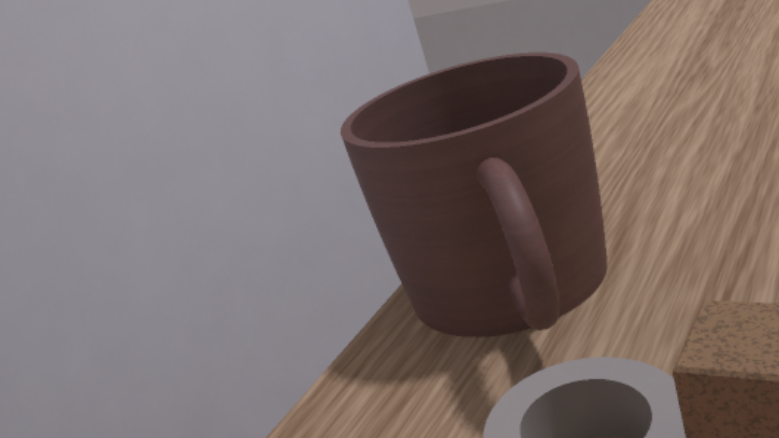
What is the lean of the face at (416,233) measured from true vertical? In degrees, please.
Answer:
4
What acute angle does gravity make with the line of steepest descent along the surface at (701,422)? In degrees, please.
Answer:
0
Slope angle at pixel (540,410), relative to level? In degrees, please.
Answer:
90
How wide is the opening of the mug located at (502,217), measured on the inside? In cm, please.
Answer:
7.7
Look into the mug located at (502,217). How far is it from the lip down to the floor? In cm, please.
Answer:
6.8
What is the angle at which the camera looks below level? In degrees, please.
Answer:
22
